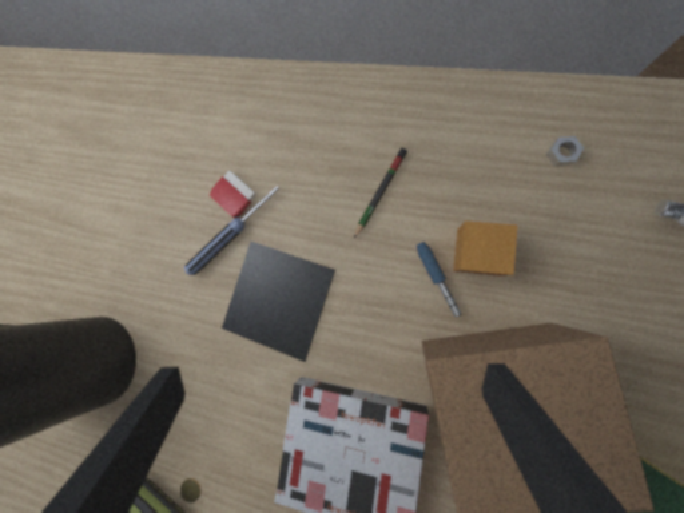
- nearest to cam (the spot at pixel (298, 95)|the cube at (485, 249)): the cube at (485, 249)
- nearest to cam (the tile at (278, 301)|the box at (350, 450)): the box
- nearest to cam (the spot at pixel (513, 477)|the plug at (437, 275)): the spot at pixel (513, 477)
